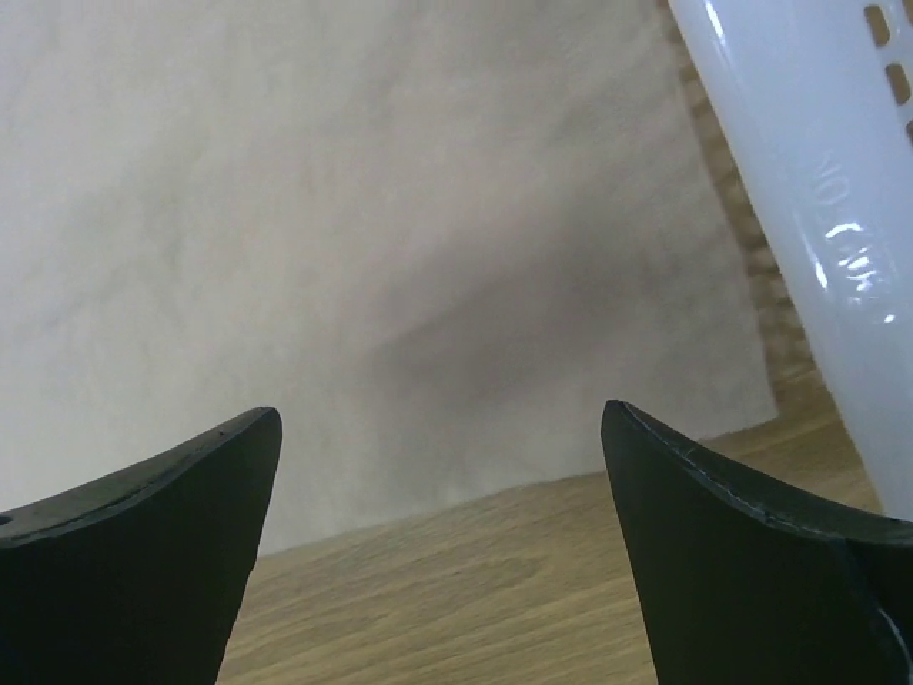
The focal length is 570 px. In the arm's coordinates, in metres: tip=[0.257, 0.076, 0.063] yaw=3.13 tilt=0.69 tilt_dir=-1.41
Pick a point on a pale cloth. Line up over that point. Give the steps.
Pale cloth: pixel (422, 227)
Going straight down, the gripper lands at: (460, 381)
Gap right in the picture ≈ -0.012 m
Gap up in the picture ≈ 0.050 m
Picture right, in the arm's axes = (cos(yaw), sin(yaw)) = (cos(3.13), sin(3.13)) = (-1.000, 0.012)
Picture up, in the arm's axes = (-sin(yaw), cos(yaw)) = (-0.012, -1.000)
Move = gap right × picture right + gap up × picture up = -0.012 × (-1.000, 0.012) + 0.050 × (-0.012, -1.000) = (0.011, -0.050) m
Target = tip + move = (0.257, 0.076) + (0.011, -0.050) = (0.268, 0.026) m
Length of the move = √(0.011² + (-0.050)²) = 0.051 m
Already lined up (within 0.02 m)? 0.051 ≥ 0.02, so no
